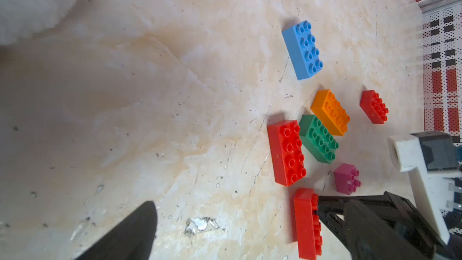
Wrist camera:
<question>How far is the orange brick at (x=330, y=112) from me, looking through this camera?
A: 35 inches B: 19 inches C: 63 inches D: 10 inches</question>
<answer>D: 10 inches</answer>
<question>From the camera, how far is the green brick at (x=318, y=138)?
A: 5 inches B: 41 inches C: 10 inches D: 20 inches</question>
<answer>C: 10 inches</answer>
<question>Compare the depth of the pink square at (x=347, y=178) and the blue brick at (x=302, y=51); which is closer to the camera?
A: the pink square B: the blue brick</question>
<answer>B: the blue brick</answer>
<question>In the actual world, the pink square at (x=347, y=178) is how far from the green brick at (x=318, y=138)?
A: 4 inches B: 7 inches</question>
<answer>A: 4 inches</answer>
